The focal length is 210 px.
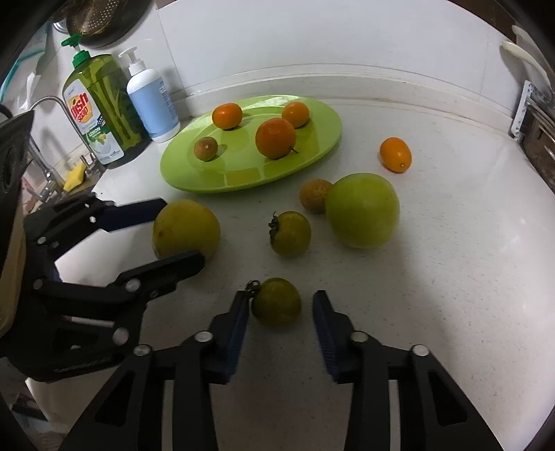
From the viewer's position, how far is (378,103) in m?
0.276

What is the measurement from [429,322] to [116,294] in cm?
17.7

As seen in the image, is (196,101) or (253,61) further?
(196,101)

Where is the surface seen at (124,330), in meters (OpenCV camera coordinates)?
(-0.065, 0.038, 0.066)

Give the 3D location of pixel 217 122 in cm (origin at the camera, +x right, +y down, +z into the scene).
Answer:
(-8.2, -15.0, 24.1)

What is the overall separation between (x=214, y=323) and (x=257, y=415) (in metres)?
0.067

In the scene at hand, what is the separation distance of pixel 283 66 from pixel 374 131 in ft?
0.618

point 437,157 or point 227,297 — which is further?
point 437,157

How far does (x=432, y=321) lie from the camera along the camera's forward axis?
0.105m

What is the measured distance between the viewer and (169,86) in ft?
0.930

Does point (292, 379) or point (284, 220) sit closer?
point (292, 379)

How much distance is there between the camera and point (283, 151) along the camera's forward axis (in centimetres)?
18.5

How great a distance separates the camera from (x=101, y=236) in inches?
7.69

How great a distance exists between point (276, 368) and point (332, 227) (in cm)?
9.2

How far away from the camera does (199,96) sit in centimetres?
29.9

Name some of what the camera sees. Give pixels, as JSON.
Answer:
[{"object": "faucet", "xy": [48, 98]}, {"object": "hanging strainer", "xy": [101, 20]}, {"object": "yellow sponge", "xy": [74, 173]}]

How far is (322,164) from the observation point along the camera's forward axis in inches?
7.76

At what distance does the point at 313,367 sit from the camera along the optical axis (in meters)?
0.105
